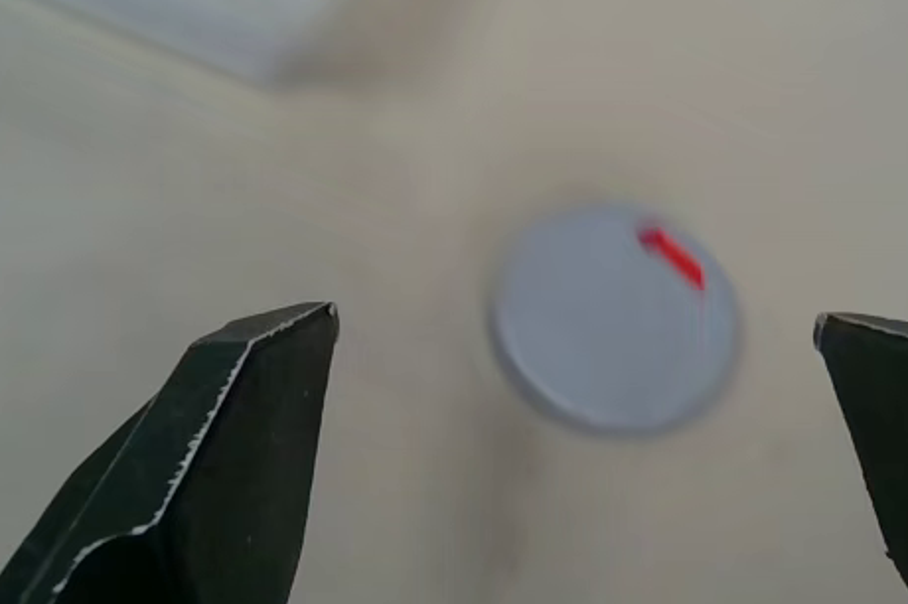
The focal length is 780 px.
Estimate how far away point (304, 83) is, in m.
0.198
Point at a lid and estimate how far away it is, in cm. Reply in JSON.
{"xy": [614, 318], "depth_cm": 17.7}
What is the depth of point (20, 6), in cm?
19.9
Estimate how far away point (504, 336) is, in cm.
17.2
